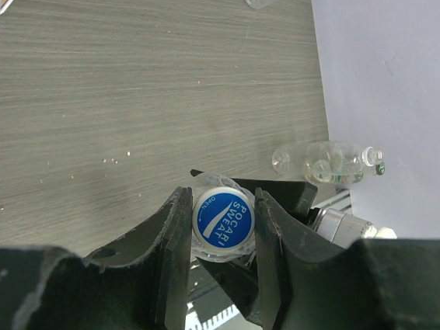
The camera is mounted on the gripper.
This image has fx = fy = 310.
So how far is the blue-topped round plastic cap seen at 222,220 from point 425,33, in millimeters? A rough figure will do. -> 680 millimeters.
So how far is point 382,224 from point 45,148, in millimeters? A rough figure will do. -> 729 millimeters.
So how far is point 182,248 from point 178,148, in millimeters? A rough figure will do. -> 416 millimeters.
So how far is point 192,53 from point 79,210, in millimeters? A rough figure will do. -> 302 millimeters.
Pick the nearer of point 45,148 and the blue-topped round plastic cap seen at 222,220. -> The blue-topped round plastic cap seen at 222,220.
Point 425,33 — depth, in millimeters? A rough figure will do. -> 590 millimeters.
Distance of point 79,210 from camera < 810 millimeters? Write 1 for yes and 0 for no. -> 1
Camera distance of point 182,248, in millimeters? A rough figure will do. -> 79 millimeters.
